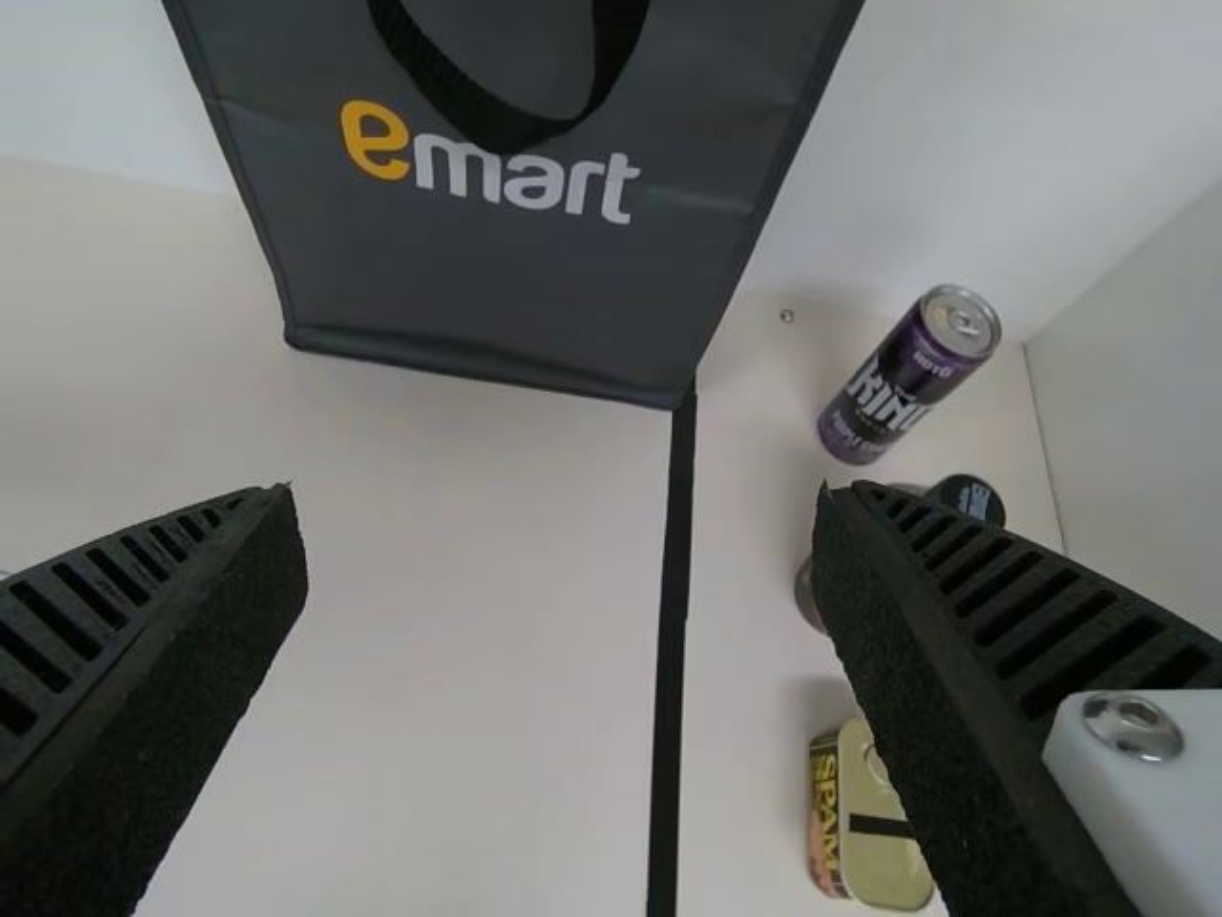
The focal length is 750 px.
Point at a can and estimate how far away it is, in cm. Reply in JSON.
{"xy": [948, 333], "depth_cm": 45.7}
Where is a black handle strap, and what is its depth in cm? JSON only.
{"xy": [503, 128], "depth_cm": 33.4}
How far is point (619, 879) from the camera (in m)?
0.427
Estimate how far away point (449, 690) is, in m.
0.456
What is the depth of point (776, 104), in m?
0.337
